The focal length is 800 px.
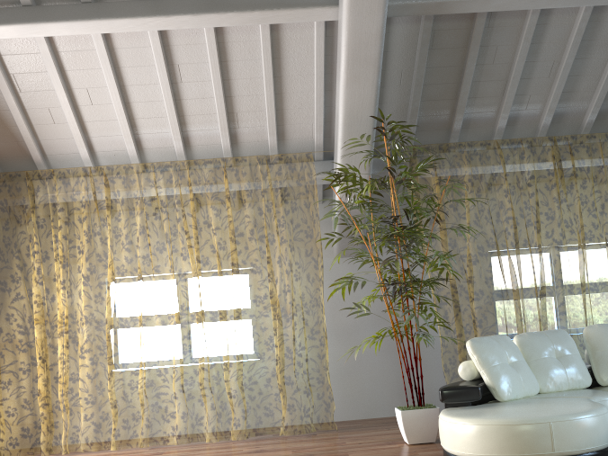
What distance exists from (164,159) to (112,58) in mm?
1317

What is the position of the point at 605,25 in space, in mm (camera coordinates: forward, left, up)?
(6588, -2491, 1668)

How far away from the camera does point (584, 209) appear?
41.1 ft

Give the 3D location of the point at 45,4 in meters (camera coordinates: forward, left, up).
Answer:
(6.02, 1.91, 1.64)

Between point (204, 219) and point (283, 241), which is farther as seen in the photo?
point (204, 219)

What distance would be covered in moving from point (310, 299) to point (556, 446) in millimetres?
10084

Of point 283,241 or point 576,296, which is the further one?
point 283,241

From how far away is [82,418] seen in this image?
531 inches

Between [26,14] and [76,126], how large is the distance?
1.32 m

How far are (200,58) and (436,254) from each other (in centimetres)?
250

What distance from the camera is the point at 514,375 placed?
4897mm

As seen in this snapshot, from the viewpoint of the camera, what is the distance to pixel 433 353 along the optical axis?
8.06 meters

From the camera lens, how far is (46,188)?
15987 mm

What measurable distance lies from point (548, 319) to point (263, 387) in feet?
16.5

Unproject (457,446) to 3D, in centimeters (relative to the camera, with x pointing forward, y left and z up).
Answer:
(424, -83, -118)

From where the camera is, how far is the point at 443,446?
4.46 meters

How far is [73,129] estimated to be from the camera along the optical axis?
7.05 metres

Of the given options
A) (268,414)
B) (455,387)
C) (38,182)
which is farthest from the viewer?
(38,182)

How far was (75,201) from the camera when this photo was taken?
1569 cm

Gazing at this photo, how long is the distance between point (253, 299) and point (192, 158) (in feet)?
23.3

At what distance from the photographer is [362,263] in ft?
22.1

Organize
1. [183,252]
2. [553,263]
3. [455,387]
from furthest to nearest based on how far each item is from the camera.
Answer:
[183,252], [553,263], [455,387]
